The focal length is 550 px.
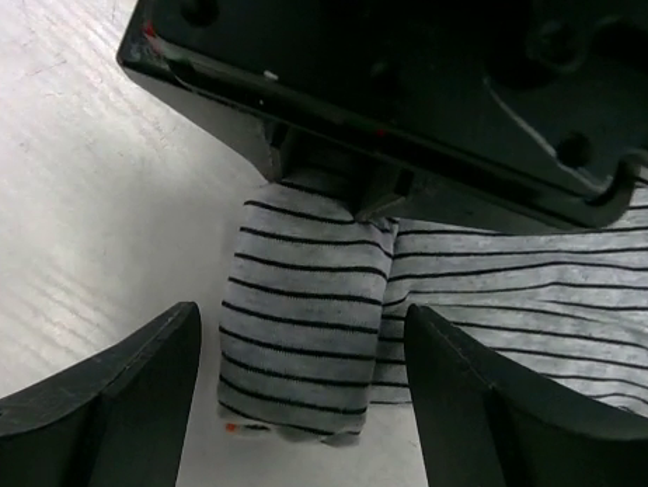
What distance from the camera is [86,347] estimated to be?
14.8 cm

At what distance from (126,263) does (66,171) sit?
1.16 inches

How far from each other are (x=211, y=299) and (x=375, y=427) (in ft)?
0.204

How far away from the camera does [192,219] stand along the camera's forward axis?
0.153m

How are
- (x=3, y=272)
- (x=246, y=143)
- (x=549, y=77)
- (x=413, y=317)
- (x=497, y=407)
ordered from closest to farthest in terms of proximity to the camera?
(x=549, y=77) → (x=497, y=407) → (x=246, y=143) → (x=413, y=317) → (x=3, y=272)

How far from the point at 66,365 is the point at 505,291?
0.402 feet

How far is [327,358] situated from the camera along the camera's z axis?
13.2cm

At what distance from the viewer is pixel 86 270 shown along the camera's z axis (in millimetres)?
147

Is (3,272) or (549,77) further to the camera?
(3,272)

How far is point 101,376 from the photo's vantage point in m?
0.088

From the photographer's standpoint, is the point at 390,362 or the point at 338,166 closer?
the point at 338,166

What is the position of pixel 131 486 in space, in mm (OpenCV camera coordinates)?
(-31, 39, 88)

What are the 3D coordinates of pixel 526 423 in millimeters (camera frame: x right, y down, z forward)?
(23, 21, 65)

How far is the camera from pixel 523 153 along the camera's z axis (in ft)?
0.184

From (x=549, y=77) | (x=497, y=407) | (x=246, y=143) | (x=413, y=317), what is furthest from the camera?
(x=413, y=317)

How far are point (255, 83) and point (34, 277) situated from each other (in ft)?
0.371

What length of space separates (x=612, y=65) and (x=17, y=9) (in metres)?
0.147

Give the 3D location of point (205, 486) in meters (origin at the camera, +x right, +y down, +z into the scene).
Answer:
(-0.034, 0.069, 0.156)

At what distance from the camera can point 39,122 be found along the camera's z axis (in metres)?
0.144

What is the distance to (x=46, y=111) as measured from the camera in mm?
144

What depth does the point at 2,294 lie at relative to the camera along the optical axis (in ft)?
0.468

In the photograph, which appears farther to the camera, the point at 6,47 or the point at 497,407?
the point at 6,47

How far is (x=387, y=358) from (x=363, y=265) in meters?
0.035
